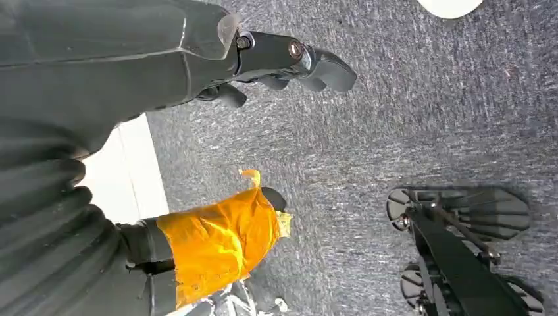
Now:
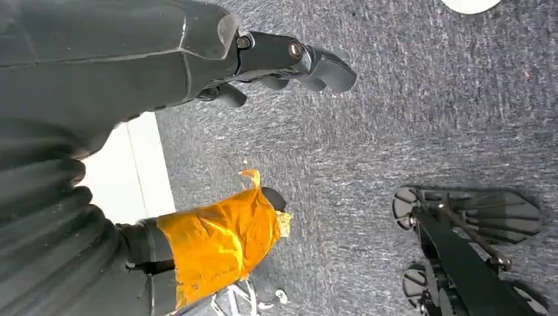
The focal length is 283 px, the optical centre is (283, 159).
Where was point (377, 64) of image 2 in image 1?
[365, 69]
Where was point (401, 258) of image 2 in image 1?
[397, 260]
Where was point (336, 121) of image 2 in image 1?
[328, 126]
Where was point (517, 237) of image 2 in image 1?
[509, 233]
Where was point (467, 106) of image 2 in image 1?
[454, 107]
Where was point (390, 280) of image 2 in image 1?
[388, 283]
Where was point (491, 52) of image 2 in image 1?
[473, 55]
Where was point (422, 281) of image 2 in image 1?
[419, 282]
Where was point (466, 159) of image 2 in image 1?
[456, 159]
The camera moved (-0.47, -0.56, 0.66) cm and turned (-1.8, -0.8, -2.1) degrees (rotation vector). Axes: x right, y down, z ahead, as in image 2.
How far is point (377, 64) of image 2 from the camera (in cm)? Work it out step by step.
Match in image 1: (365, 69)
Lens distortion: small
With the camera's turn undone = (365, 69) rotated by (1.8, 0.8, 2.1) degrees = (374, 62)
Shift in x = 374 - 377 = -3 px, too small to triangulate
Depth ≈ 55.0 cm
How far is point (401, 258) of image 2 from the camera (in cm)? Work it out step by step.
Match in image 1: (397, 260)
Lens distortion: small
With the camera's turn undone = (397, 260) rotated by (1.8, 0.8, 2.1) degrees = (397, 255)
Shift in x = 397 - 401 = -4 px, too small to triangulate
Depth ≈ 59.7 cm
